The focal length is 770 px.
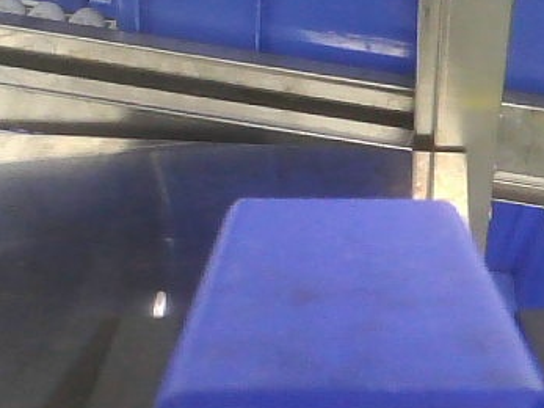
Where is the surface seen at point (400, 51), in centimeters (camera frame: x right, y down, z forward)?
(10.5, -12.6, 62.5)

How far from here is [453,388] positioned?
3.05 inches

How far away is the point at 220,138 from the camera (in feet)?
2.045

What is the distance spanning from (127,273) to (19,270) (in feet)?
0.221

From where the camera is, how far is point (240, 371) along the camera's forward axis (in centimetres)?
8.2

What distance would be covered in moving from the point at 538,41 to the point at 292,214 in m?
0.539

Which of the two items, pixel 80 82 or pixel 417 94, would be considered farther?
pixel 80 82

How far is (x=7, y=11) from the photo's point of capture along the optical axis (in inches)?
27.11

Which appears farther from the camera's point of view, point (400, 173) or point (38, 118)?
point (38, 118)

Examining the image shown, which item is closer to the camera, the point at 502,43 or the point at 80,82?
the point at 502,43

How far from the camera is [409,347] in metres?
0.084

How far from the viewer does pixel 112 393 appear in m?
0.095

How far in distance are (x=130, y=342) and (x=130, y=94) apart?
54.8 cm

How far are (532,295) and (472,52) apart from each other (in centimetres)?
74.5

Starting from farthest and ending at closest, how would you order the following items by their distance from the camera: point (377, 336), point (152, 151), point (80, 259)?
point (152, 151)
point (80, 259)
point (377, 336)

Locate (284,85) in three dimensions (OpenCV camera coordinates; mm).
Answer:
(10, -97, 630)

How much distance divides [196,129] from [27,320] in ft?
0.706

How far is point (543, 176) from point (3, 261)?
1.382ft

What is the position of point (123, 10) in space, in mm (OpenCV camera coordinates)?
(-122, -161, 649)

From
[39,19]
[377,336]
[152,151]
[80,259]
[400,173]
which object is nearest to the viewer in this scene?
[377,336]

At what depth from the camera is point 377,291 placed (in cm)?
9.6

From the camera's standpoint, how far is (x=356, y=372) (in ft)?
0.264

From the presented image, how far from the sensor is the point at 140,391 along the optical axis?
95 mm
